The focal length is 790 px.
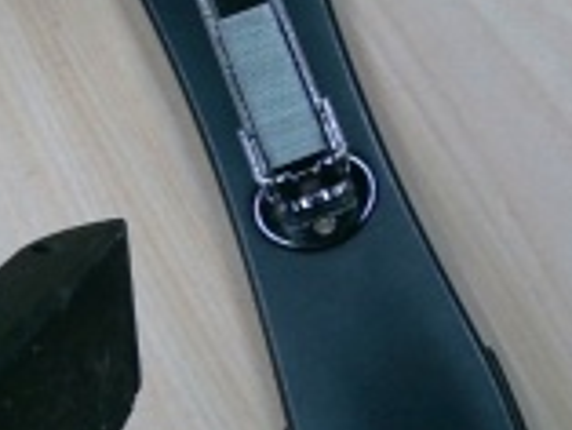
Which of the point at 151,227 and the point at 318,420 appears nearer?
the point at 318,420

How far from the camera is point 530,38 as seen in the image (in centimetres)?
19.9

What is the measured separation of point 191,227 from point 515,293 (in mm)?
81

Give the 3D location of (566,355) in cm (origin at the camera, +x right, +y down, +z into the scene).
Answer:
(6.7, 3.3, 18.1)

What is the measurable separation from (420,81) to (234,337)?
79 mm

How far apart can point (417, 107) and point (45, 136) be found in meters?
0.10

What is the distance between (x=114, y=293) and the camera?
0.308ft

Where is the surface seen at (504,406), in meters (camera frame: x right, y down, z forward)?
(0.047, 0.041, 0.165)

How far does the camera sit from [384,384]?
0.554ft

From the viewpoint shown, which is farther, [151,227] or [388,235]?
[151,227]

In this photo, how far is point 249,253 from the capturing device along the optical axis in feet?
0.59

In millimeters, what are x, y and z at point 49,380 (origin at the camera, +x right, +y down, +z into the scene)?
(-22, 16, 79)

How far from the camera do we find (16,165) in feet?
0.68

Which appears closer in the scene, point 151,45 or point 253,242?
point 253,242

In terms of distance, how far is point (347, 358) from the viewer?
0.562ft

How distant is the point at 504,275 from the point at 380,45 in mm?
67

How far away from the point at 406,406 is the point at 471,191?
5.7 cm

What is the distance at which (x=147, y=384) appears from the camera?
19.2 cm

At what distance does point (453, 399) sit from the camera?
0.17 m

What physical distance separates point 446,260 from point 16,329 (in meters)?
0.13

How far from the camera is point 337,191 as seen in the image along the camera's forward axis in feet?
0.59
